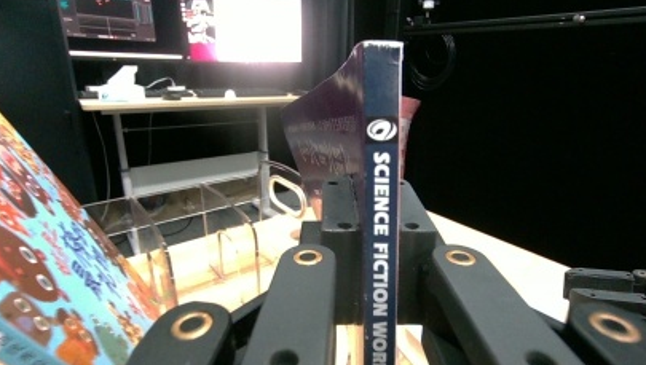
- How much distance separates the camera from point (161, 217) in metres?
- Roughly 0.41 m.
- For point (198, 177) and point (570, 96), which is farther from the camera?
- Point (198, 177) is the more distant one.
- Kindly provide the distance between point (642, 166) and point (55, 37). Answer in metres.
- ~1.99 m
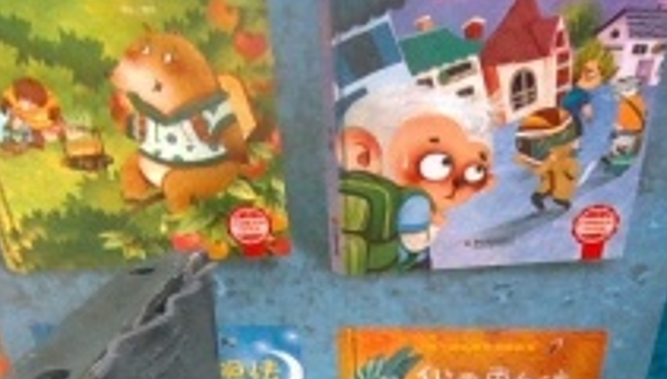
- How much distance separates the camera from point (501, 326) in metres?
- Roughly 0.11 m.
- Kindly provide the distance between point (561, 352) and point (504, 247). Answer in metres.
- ~0.03 m
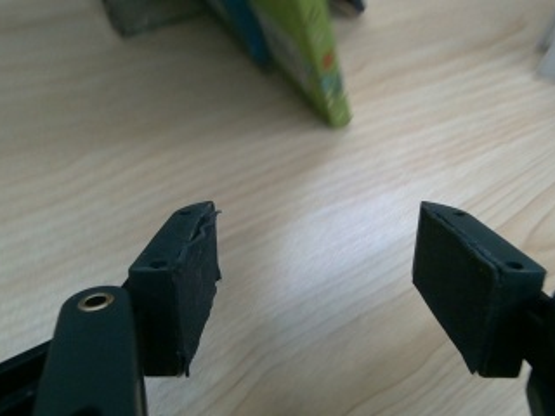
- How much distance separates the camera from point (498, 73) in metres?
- Roughly 0.21 m.
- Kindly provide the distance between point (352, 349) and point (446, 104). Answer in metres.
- ~0.14 m
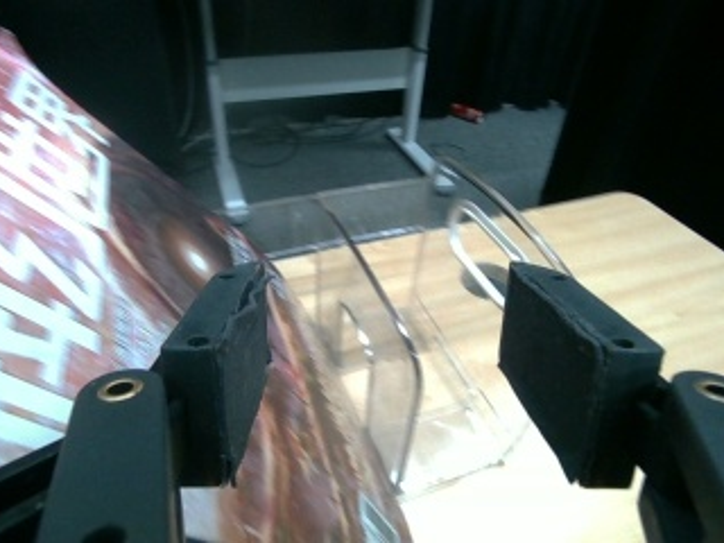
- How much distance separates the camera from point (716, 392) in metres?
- Roughly 0.07 m.
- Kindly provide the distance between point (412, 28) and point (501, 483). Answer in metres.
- ~1.79 m
